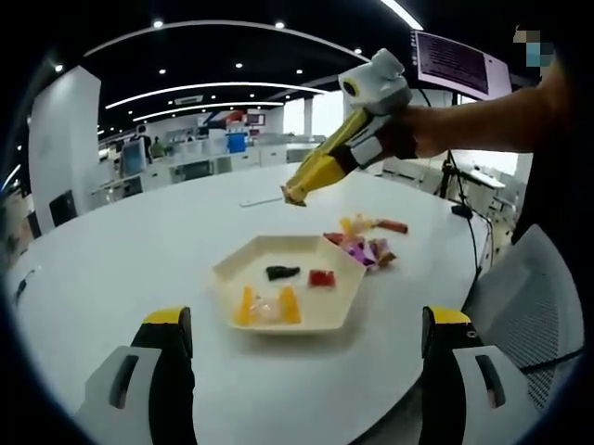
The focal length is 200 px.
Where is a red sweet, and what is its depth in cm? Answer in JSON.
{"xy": [318, 277], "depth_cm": 27.8}
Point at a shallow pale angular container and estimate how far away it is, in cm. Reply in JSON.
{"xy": [325, 306], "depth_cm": 24.2}
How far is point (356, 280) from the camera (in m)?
0.265
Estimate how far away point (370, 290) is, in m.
0.272
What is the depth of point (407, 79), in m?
3.220
